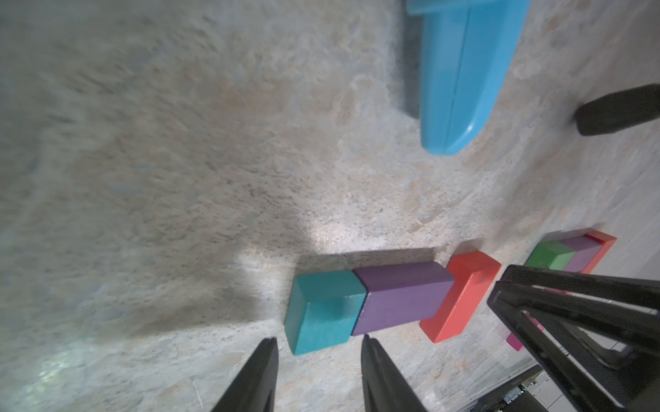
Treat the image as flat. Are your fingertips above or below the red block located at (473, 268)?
Below
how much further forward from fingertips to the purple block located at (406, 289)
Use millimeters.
Roughly 20 mm
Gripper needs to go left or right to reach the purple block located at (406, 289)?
Right
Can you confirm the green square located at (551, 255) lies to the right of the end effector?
Yes
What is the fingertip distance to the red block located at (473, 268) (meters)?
Roughly 0.097 m
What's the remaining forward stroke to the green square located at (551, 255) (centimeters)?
Roughly 8.5 cm
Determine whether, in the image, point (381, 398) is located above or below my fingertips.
Below
